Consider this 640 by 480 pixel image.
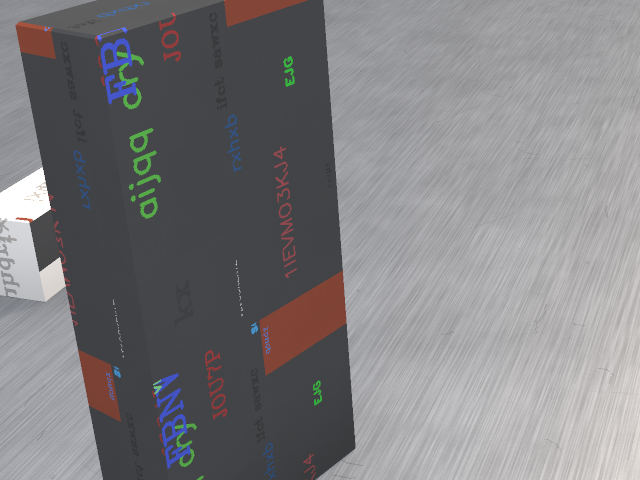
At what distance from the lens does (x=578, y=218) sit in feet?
1.873

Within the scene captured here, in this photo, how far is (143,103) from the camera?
28.8 cm

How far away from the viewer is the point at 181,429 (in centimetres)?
32.8

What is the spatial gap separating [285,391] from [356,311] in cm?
13.9

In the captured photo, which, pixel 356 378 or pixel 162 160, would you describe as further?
pixel 356 378

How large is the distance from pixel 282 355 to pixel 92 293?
0.070 meters

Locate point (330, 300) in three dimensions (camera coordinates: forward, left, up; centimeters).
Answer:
(37.0, -0.4, -2.0)

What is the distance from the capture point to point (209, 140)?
30.9cm

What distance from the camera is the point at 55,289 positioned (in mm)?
534

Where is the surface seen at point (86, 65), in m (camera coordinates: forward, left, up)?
(0.279, 0.059, 0.044)

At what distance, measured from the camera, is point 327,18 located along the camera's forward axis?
39.51 inches

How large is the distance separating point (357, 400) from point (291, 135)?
0.138 meters

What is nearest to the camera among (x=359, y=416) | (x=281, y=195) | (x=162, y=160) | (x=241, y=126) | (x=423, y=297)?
(x=162, y=160)

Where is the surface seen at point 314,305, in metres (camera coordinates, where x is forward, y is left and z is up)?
(0.364, 0.002, -0.022)

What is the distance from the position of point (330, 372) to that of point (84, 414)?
11.6 cm

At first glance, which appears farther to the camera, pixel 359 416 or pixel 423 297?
pixel 423 297

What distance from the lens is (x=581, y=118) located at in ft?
2.327

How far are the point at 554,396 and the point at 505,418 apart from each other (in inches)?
0.96

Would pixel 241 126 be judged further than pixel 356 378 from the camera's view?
No

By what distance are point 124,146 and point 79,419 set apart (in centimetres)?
18.2

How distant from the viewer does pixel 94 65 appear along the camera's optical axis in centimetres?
27.6

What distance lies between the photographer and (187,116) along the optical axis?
0.301 metres

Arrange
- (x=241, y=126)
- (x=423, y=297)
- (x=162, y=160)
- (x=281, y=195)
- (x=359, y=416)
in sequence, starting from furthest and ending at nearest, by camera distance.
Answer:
(x=423, y=297) > (x=359, y=416) > (x=281, y=195) > (x=241, y=126) > (x=162, y=160)
